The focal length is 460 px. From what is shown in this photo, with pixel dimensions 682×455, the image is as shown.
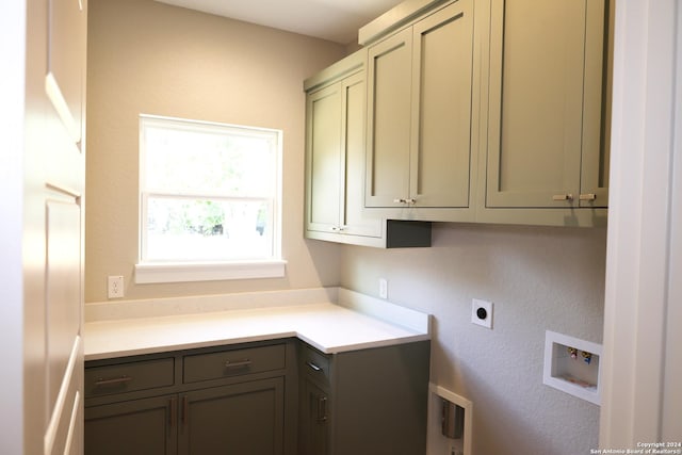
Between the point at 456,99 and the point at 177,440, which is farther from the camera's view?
the point at 177,440

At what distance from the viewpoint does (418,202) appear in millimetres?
1907

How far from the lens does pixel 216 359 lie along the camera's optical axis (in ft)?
7.22

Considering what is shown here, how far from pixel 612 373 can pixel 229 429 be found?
6.53ft

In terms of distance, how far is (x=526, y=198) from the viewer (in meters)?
1.41

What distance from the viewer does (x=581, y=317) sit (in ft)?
5.21

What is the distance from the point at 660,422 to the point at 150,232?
99.8 inches

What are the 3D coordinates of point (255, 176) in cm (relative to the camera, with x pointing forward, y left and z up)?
(292, 54, 32)

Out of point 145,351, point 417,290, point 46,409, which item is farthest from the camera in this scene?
point 417,290

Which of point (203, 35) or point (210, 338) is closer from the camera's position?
point (210, 338)

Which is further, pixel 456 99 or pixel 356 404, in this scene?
pixel 356 404

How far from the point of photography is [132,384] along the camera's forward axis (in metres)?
2.04

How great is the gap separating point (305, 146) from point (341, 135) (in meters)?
0.49

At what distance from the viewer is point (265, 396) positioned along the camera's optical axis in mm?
2328

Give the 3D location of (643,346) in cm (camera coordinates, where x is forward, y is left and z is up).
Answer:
(62, -41, -16)

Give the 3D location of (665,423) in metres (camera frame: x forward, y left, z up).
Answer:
(0.59, -0.42, -0.25)

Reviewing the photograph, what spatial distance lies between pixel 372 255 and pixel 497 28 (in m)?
1.57

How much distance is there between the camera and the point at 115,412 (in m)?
2.01

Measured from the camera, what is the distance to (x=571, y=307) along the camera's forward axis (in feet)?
5.32

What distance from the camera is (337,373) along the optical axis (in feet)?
6.88

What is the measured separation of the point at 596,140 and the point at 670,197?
0.70 metres

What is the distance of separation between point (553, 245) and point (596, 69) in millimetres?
695

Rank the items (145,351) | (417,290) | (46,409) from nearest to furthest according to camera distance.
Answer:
(46,409), (145,351), (417,290)
